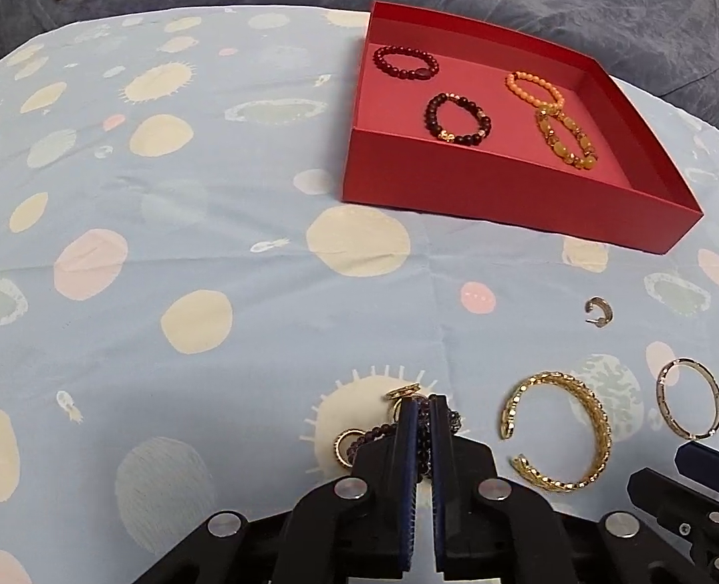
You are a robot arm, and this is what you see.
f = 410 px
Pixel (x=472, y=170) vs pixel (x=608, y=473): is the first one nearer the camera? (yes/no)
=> No
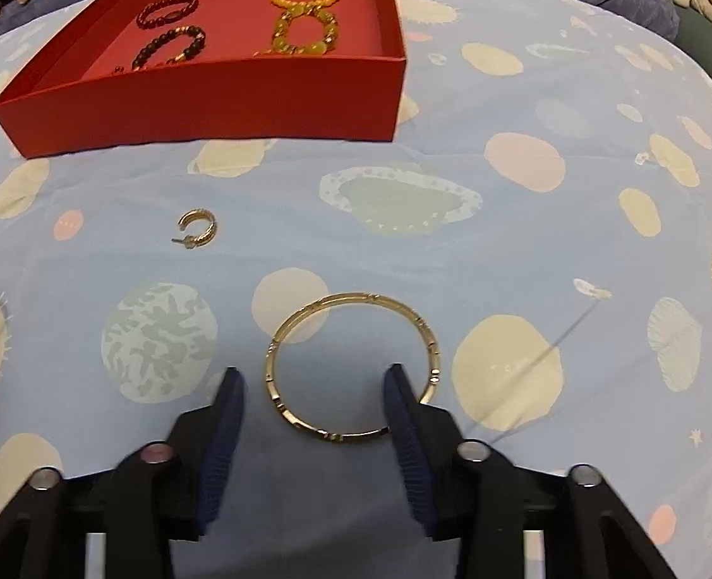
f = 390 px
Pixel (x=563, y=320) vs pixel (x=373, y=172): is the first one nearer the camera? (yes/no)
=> Yes
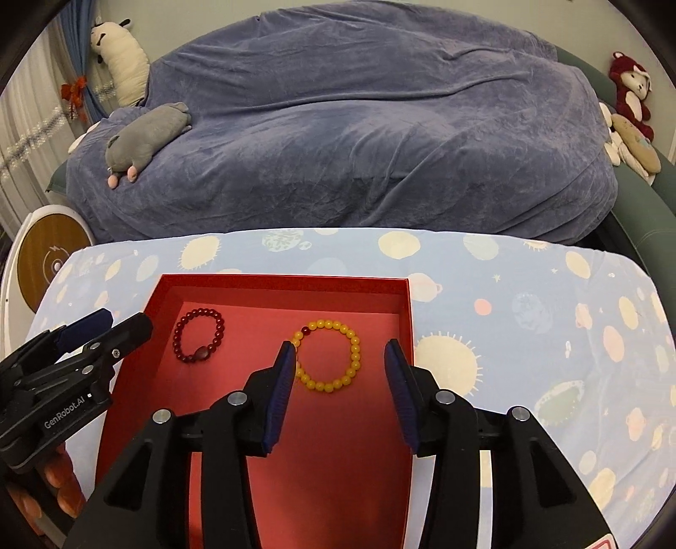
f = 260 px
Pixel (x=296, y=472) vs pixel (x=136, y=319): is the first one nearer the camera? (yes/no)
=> No
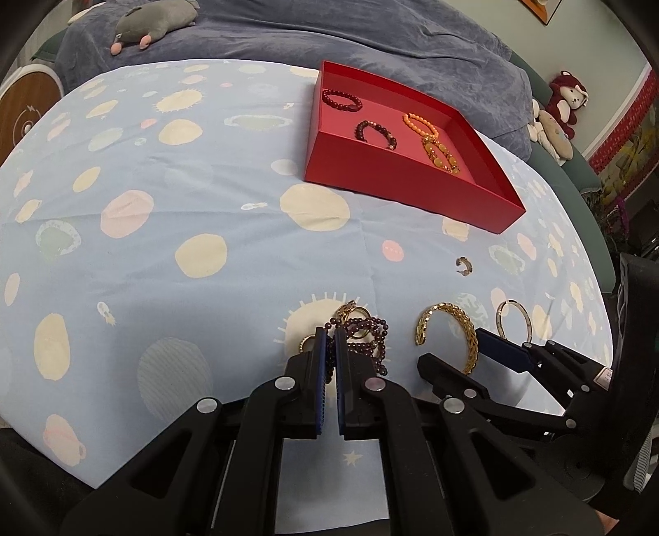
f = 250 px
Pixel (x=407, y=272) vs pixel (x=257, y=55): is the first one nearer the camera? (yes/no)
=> Yes
